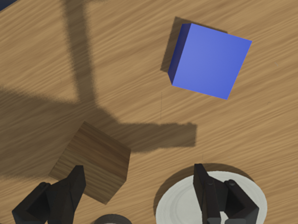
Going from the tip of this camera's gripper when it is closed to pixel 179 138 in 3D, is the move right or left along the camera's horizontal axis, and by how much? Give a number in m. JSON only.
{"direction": "right", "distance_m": 0.044}

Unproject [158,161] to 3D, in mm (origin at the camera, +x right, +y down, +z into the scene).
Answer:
(12, 60, 254)

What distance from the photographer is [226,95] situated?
0.171m

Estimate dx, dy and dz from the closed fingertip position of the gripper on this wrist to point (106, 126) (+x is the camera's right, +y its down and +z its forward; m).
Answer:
(-0.041, -0.035, 0.066)

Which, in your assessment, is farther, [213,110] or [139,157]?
[139,157]

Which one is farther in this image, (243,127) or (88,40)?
(243,127)

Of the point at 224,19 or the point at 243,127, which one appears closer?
the point at 224,19

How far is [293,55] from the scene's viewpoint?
205 mm

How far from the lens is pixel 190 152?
25.0 cm

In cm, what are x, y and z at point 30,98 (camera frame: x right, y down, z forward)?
(-12.8, -1.5, 22.4)

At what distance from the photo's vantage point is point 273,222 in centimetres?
29.3

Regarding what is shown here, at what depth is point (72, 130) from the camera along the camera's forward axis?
23.9 cm

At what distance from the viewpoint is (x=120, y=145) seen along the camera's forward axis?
0.239m

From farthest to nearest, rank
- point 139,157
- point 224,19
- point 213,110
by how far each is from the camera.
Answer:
point 139,157 > point 213,110 > point 224,19

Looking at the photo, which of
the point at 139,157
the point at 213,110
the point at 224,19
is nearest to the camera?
the point at 224,19

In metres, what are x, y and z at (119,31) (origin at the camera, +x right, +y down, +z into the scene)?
(-0.028, -0.077, 0.198)

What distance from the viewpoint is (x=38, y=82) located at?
8.56 inches

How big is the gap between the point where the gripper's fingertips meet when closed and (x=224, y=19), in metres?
0.160

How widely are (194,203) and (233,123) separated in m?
0.121

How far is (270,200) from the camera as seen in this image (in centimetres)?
27.7

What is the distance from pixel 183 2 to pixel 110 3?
6.7 cm

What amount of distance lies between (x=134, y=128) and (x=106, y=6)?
0.417ft

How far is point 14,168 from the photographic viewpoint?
260mm

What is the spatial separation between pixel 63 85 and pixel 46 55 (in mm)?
32

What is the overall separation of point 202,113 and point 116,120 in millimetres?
96

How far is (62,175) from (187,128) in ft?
0.453
